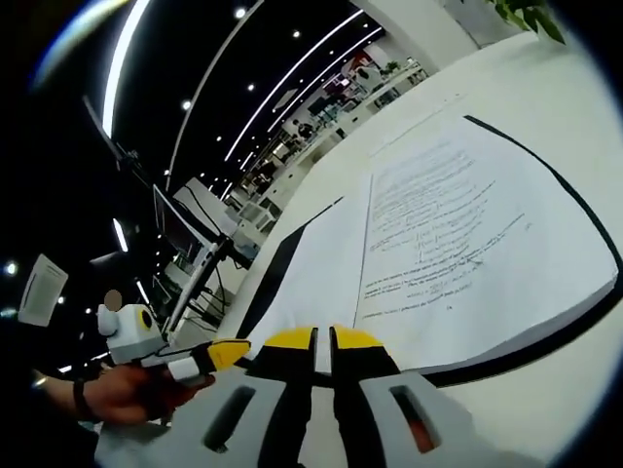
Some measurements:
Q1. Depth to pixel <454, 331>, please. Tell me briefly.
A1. Relative to the camera, pixel <454, 331> sits at a depth of 8.5 cm.

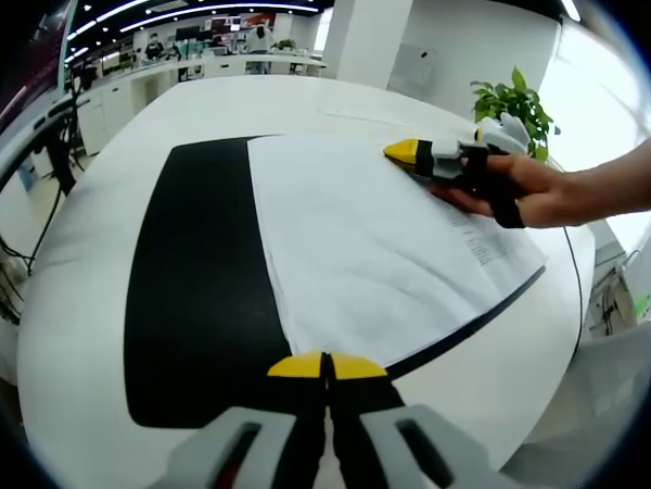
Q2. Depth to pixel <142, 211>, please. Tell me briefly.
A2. Relative to the camera, pixel <142, 211> sits at a depth of 16.6 cm.

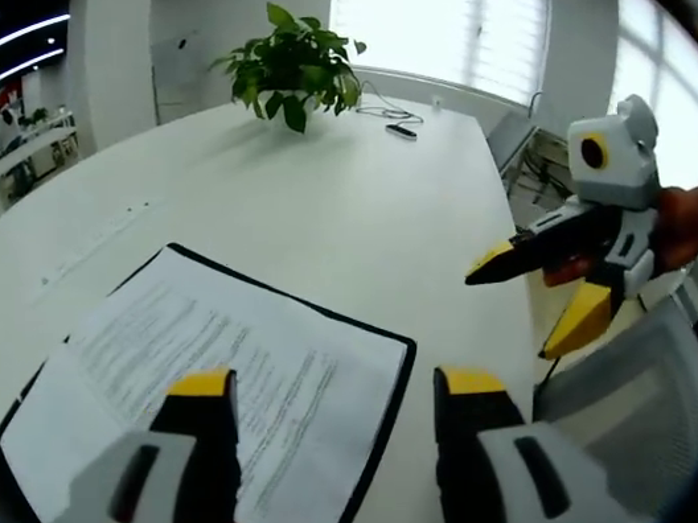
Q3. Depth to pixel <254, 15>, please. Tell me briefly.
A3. Relative to the camera, pixel <254, 15> sits at a depth of 164.7 cm.

